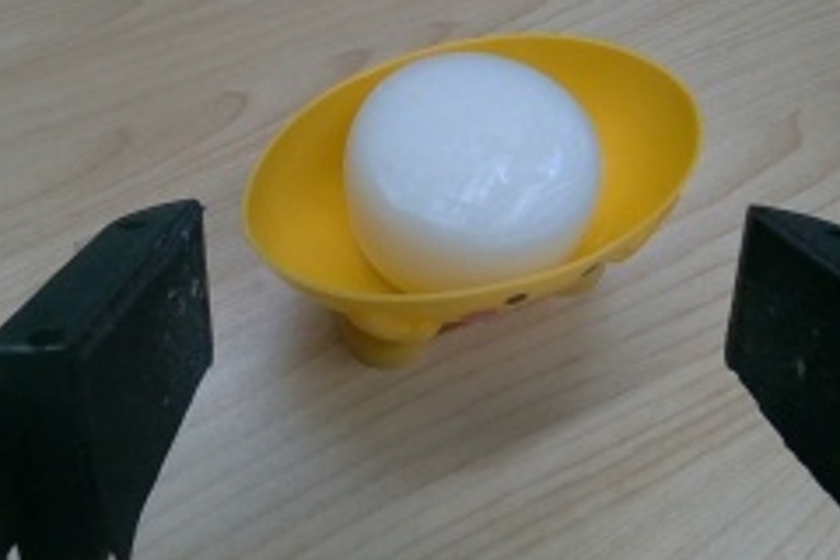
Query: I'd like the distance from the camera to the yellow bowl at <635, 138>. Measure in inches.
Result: 8.6 inches
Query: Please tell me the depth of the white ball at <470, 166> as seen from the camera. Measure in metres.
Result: 0.182 metres
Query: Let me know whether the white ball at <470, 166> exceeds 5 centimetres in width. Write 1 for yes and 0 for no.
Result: 1
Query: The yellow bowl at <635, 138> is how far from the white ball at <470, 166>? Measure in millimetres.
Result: 64 millimetres
